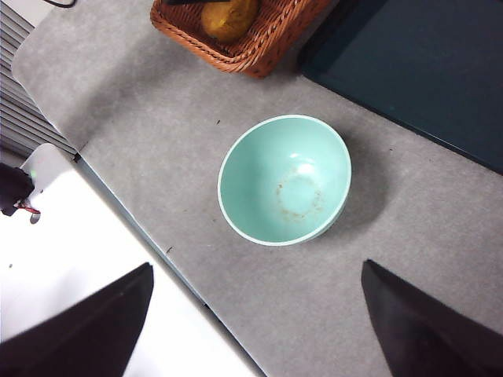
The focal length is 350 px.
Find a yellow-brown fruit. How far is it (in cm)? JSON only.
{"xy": [229, 17], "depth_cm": 41.5}
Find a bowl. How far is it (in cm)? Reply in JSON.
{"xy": [283, 181], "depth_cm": 35.9}
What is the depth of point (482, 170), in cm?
29.4
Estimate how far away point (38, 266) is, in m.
0.45
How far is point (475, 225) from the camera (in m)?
0.28
